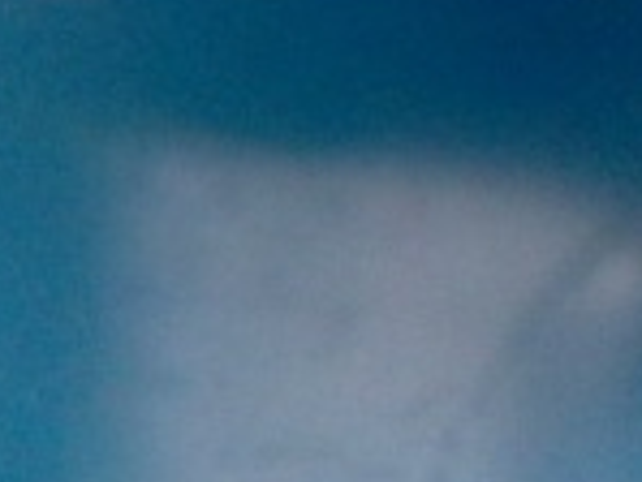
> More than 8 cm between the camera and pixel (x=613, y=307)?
no
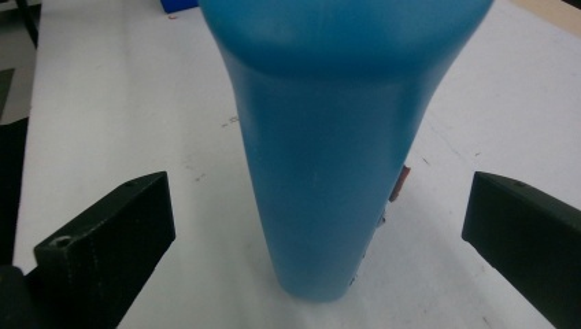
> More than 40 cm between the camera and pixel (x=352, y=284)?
no
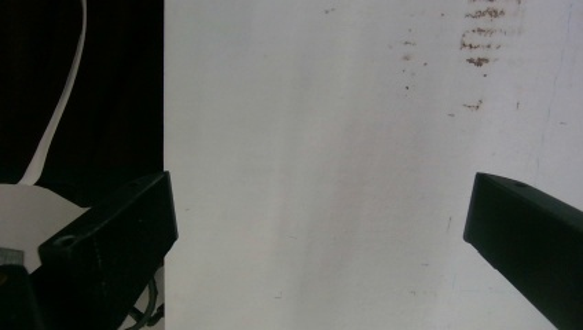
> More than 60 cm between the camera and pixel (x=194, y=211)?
no
